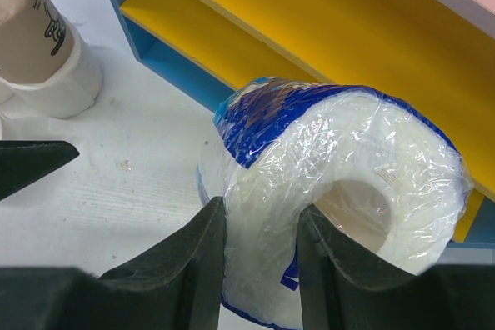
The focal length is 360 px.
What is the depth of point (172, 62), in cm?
55.6
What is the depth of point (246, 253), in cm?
13.4
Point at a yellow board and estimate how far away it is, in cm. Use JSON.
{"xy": [337, 12], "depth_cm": 30.7}
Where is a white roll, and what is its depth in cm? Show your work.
Pixel: (62, 97)
Edges: (28, 103), (93, 55)
Apparent size = √((93 - 28)² + (103 - 55)²) = 81 px
Actual size ≈ 10.3 cm
Distance = focal length · actual size / apparent size = 360 · 10.3 / 81 = 45.8 cm
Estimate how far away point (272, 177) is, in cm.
12.9
